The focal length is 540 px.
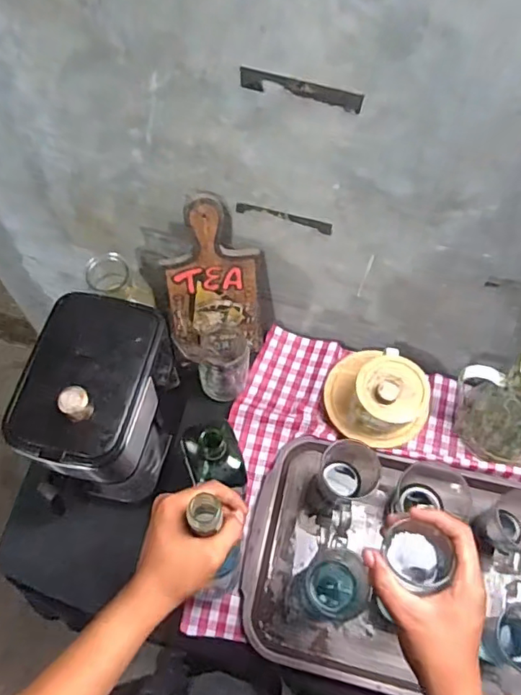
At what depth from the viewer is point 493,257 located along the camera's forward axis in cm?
65.5

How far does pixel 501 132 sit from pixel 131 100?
0.38 m

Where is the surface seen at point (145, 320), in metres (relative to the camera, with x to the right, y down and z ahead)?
(-0.131, -0.030, 0.612)

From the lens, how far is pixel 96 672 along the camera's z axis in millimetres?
408

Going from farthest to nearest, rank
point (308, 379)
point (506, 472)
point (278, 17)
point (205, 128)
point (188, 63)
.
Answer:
point (308, 379) → point (506, 472) → point (205, 128) → point (188, 63) → point (278, 17)

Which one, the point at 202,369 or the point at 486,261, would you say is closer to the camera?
the point at 486,261

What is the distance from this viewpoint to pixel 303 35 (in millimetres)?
484

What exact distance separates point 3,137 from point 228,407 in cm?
49.3

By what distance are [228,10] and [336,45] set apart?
0.10 m

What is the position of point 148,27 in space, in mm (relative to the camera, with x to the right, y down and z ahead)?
(-107, -303, 517)

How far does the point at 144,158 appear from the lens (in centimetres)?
67.2

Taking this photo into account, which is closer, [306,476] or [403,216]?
[403,216]

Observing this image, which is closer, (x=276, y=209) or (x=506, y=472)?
(x=276, y=209)

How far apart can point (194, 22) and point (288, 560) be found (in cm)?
65.3

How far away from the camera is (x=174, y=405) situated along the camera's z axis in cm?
81.3

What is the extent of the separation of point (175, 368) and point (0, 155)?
0.39 meters

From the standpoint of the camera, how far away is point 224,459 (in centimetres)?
62.0

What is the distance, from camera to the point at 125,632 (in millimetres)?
426

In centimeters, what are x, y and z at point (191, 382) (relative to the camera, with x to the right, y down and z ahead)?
(-11.0, 5.6, 84.5)

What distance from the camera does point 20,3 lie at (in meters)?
0.54

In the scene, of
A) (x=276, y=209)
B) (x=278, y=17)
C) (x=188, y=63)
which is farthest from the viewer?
(x=276, y=209)

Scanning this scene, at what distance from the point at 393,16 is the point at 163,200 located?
0.38 metres

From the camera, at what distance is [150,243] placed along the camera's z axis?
2.745 ft
